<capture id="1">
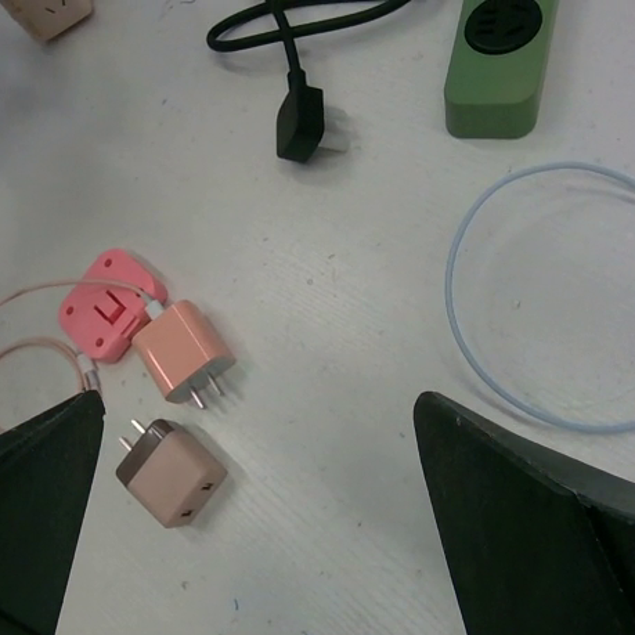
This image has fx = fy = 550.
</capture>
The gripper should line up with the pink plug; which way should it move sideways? left
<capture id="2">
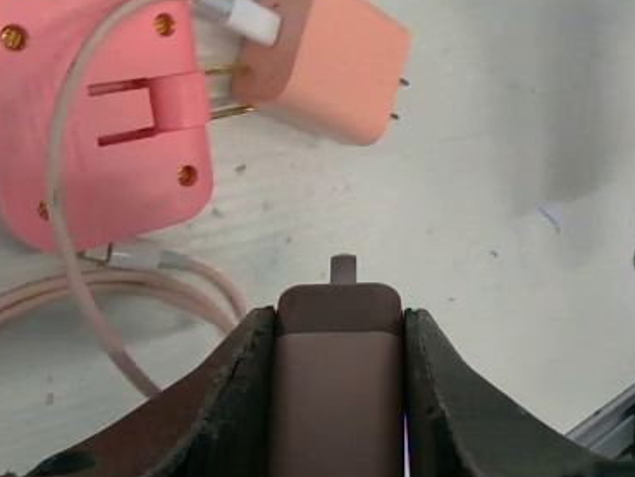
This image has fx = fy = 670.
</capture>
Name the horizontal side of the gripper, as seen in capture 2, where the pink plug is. left
